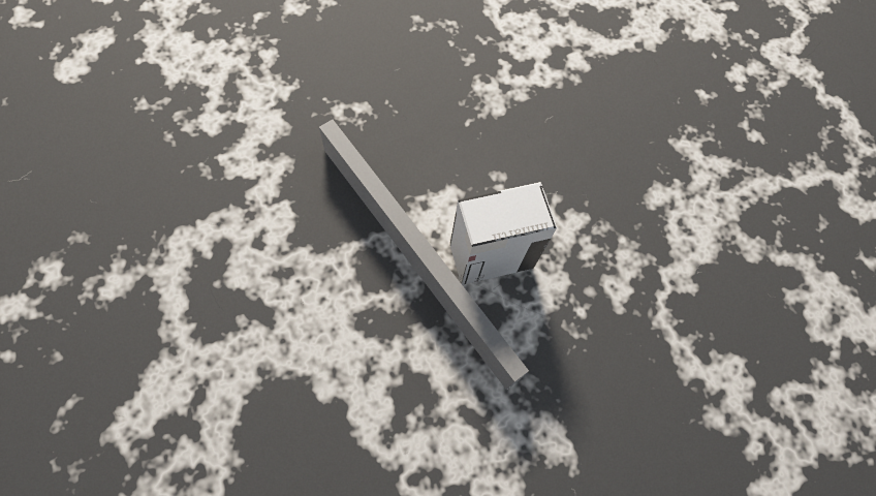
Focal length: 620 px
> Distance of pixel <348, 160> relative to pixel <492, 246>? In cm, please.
9
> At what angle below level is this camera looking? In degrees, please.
68
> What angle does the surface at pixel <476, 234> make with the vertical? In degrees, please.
89
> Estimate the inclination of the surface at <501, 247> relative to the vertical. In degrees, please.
0
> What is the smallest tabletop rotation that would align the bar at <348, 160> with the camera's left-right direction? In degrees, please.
54
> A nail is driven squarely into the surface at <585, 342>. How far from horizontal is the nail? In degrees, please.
90
